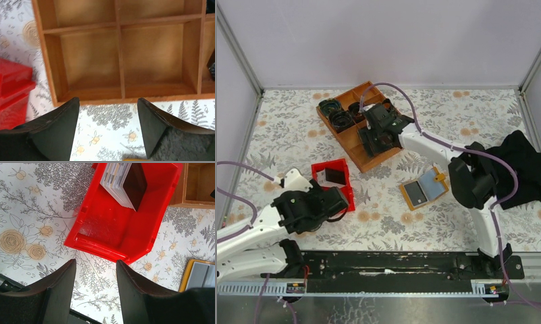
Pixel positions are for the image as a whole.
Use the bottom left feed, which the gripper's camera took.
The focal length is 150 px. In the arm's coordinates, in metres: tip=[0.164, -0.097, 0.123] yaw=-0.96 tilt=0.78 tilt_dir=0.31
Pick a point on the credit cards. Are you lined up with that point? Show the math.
Credit cards: at (119, 183)
Going straight down, the gripper lands at: (82, 249)
Error right in the image ≈ 0.051 m
Error up in the image ≈ 0.099 m
Image right, in the arm's axes = (cos(yaw), sin(yaw)) = (cos(-0.96), sin(-0.96)) = (0.574, -0.819)
Image up, in the arm's axes = (-sin(yaw), cos(yaw)) = (0.819, 0.574)
Move = error right × image right + error up × image up = 0.051 × (0.574, -0.819) + 0.099 × (0.819, 0.574) = (0.110, 0.015) m
Goal = tip + move = (0.164, -0.097) + (0.110, 0.015) = (0.274, -0.082) m
Length of the move = √(0.110² + 0.015²) = 0.111 m
Lined up (within 0.02 m)? 0.111 ≥ 0.02, so no
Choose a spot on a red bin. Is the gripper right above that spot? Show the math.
Red bin: at (113, 230)
Going straight down, the gripper lands at: (82, 249)
Error right in the image ≈ 0.066 m
Error up in the image ≈ 0.030 m
Image right, in the arm's axes = (cos(yaw), sin(yaw)) = (cos(-0.96), sin(-0.96)) = (0.574, -0.819)
Image up, in the arm's axes = (-sin(yaw), cos(yaw)) = (0.819, 0.574)
Move = error right × image right + error up × image up = 0.066 × (0.574, -0.819) + 0.030 × (0.819, 0.574) = (0.062, -0.037) m
Goal = tip + move = (0.164, -0.097) + (0.062, -0.037) = (0.226, -0.134) m
Length of the move = √(0.062² + (-0.037)²) = 0.072 m
Lined up (within 0.02 m)? 0.072 ≥ 0.02, so no
